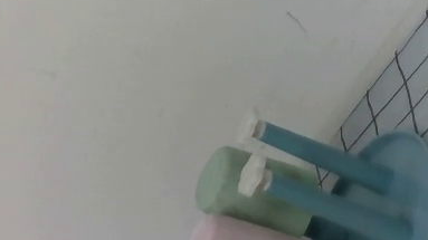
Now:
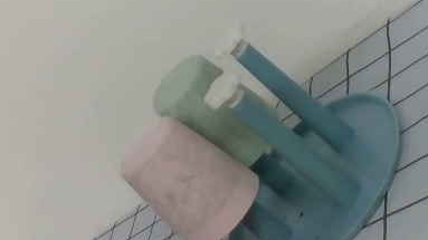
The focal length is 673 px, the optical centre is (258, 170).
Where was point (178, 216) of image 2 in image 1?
out of view
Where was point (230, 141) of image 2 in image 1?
[275, 216]
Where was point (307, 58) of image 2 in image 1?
[331, 110]
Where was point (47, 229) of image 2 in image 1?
out of view
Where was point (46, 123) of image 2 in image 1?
out of view
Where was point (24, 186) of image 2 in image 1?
out of view
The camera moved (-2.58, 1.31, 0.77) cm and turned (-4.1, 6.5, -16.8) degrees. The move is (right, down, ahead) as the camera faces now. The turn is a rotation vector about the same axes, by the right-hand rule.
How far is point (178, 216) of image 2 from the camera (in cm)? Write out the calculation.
In image 1: out of view, so can't triangulate
Estimated depth ≈ 41.2 cm
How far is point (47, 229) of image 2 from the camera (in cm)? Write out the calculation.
In image 1: out of view, so can't triangulate
Estimated depth ≈ 73.6 cm
